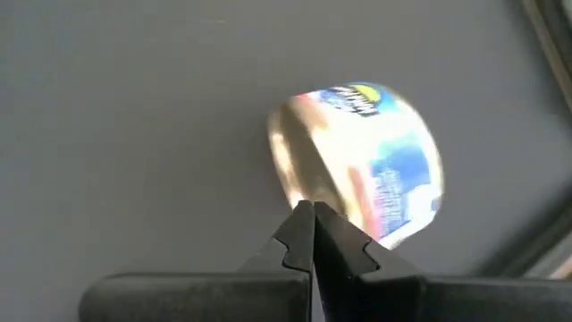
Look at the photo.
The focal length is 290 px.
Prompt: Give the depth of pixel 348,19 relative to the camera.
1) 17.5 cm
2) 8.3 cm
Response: 1) 17.5 cm

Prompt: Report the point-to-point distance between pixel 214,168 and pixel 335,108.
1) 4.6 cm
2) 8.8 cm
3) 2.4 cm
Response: 2) 8.8 cm

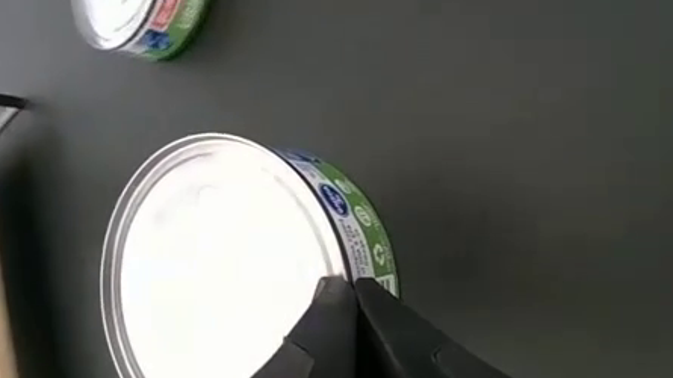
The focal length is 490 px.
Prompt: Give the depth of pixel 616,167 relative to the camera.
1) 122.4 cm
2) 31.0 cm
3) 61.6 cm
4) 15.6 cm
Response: 4) 15.6 cm

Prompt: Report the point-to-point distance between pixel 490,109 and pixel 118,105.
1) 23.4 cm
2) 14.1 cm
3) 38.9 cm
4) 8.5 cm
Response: 1) 23.4 cm

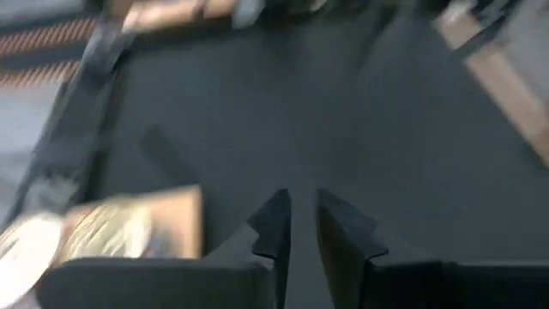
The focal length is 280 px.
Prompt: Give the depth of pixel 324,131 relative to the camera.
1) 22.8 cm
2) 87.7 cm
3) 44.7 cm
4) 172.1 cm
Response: 3) 44.7 cm

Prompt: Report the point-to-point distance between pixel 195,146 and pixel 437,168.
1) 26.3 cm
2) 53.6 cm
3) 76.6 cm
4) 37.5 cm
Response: 4) 37.5 cm

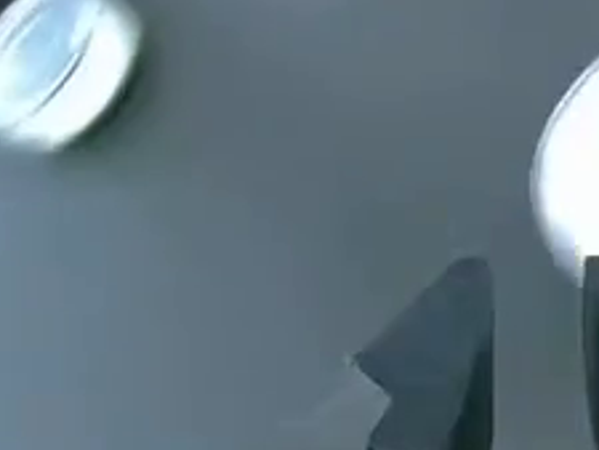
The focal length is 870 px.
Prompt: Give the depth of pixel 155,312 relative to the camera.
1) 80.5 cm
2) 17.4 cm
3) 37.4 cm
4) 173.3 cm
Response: 3) 37.4 cm

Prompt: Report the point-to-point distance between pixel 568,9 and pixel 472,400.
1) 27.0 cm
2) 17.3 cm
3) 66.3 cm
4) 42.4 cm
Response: 1) 27.0 cm

